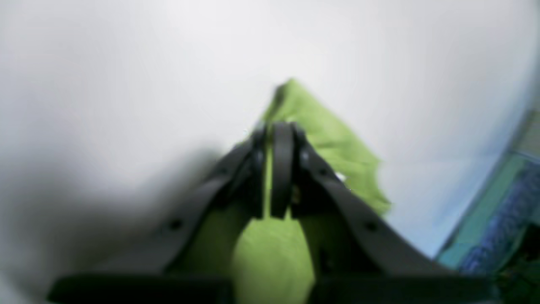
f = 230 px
distance from camera to pixel (199,213)?
7 centimetres

Pixel (235,206) or pixel (262,99), farther from camera?
pixel (262,99)

what is distance of pixel (516,145) to the camera
46 centimetres

Pixel (34,201) nearer to the lens than pixel (374,228)? (Y/N)
N

what is distance of pixel (198,108) to the camera
16 centimetres

How far do you reckon pixel (199,213) is from pixel (374,228)?
5 centimetres

Based on this photo, what's the distance between pixel (34,201) and pixel (198,108)?
11 centimetres

